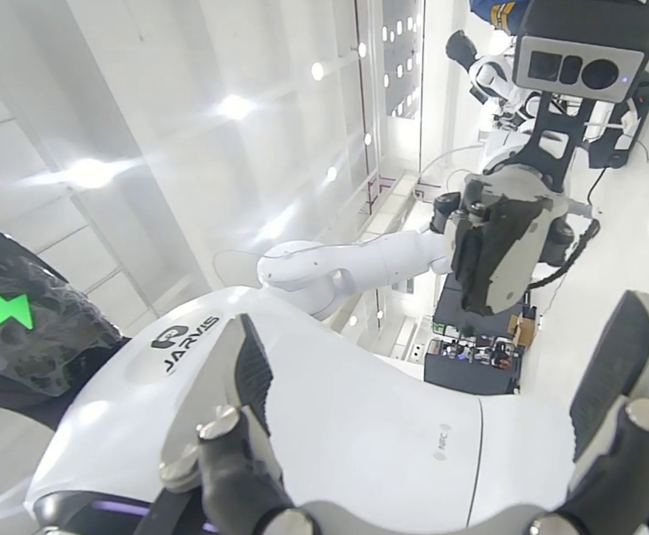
In three-dimensional space, how far apart are the spot at 63,101 and the spot at 152,513 in metres? -> I'd say 4.1 metres.
How far from the camera would you say the spot at 267,221 is in metres? -> Around 5.3 metres.
Need to know the nearer one: the spot at 312,17 or the spot at 80,175. -> the spot at 80,175
